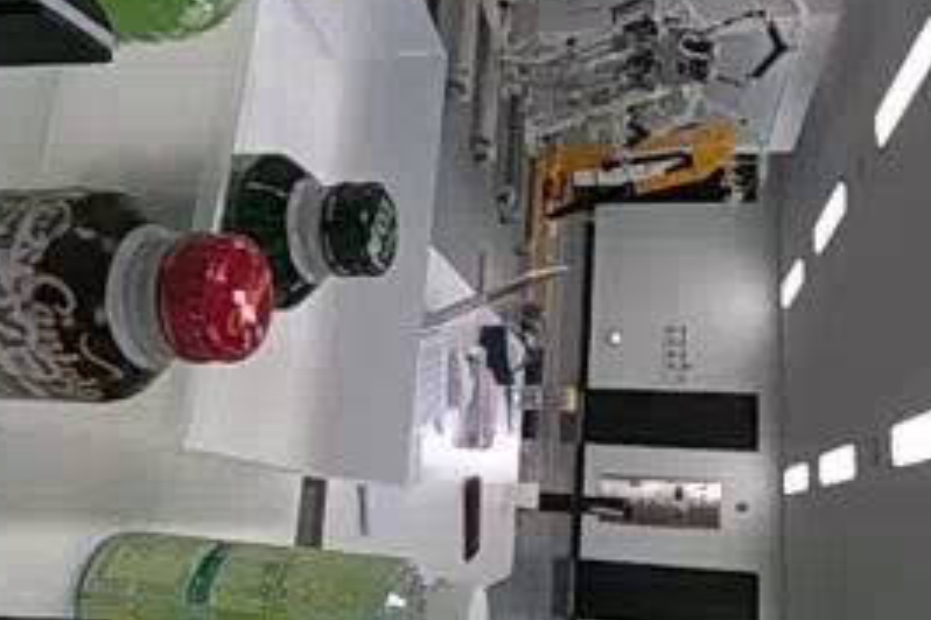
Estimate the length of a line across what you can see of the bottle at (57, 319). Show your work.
Actual size ≈ 6.1 cm
Edge pixels: (57, 190), (57, 397)
Apparent size = 397 − 190 = 207 px
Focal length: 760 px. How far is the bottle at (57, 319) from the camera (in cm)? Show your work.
Distance from the camera = focal length × actual size / apparent size = 760 × 6.1 / 207 = 22.4 cm
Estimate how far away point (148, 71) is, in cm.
32.4
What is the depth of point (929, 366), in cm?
479.5
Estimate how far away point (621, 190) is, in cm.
656.6
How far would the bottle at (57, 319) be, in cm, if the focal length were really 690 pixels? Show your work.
Distance from the camera = focal length × actual size / apparent size = 690 × 6.1 / 207 = 20.3 cm
